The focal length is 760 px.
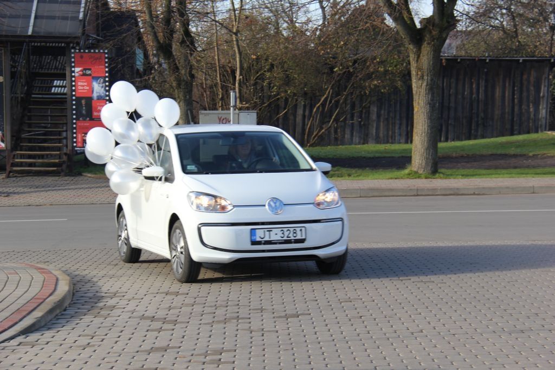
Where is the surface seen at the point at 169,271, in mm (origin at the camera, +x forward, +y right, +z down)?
(8617, -1227, 984)

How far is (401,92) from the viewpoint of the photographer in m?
32.8

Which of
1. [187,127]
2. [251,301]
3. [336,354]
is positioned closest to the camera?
[336,354]

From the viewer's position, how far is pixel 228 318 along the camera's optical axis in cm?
627

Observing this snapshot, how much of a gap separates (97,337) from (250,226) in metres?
2.01

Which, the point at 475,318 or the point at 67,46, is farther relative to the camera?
the point at 67,46

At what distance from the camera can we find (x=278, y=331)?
19.2 feet

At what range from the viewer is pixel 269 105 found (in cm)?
3158

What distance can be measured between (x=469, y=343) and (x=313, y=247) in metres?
2.34

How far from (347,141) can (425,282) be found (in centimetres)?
2583

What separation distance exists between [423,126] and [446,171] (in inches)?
83.4

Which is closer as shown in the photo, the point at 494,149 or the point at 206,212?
the point at 206,212

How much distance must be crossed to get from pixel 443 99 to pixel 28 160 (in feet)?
62.0

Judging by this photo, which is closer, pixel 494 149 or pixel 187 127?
pixel 187 127

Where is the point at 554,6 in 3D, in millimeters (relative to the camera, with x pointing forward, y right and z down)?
(28703, 10463, -6743)

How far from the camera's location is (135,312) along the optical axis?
657cm

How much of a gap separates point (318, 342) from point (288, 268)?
10.1ft

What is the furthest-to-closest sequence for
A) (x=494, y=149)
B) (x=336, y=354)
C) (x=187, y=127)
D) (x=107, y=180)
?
(x=494, y=149)
(x=107, y=180)
(x=187, y=127)
(x=336, y=354)

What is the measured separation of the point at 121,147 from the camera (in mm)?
8922

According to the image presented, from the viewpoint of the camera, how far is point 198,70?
28.4 metres

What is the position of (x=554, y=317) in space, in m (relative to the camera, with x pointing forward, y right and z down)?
(6.11, 2.23, 1.07)

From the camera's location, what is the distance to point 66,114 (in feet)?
80.8

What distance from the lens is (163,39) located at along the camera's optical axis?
2042 centimetres
